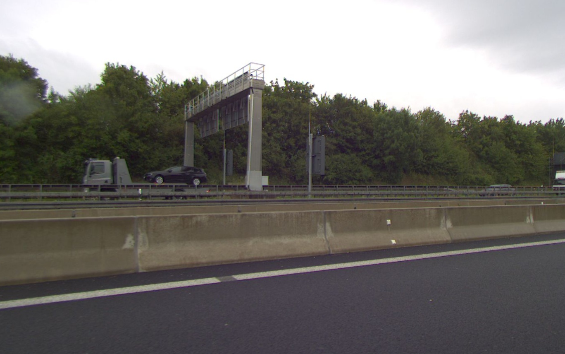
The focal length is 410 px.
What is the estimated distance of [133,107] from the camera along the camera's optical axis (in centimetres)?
4157

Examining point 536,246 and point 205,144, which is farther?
point 205,144

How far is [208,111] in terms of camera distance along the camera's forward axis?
3662cm

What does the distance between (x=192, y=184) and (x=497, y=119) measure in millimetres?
71664

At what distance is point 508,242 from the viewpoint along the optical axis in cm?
917

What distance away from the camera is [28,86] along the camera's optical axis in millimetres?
36962

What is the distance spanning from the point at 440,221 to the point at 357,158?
147ft

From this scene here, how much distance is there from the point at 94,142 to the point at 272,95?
21772mm

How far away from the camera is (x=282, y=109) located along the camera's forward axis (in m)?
52.0

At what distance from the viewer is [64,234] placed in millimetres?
5991

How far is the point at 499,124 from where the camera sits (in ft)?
242

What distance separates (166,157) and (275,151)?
13.1 meters

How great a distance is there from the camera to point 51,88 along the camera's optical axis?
4730 centimetres

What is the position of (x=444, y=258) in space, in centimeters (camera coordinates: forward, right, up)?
(729, 296, -142)

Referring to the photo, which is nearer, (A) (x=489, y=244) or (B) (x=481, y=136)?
(A) (x=489, y=244)

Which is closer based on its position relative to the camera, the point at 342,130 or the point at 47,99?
the point at 47,99

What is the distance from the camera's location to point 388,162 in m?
56.1

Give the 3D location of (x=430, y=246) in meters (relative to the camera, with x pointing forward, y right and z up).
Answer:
(8.50, 3.15, -1.42)

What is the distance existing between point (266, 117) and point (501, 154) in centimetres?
4338

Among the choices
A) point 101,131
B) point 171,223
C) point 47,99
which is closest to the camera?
point 171,223

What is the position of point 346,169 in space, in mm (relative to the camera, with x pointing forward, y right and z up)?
(53207, 8479, 1020)

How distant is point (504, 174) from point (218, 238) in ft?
242

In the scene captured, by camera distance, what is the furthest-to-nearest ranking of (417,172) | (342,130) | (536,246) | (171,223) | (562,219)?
(417,172), (342,130), (562,219), (536,246), (171,223)
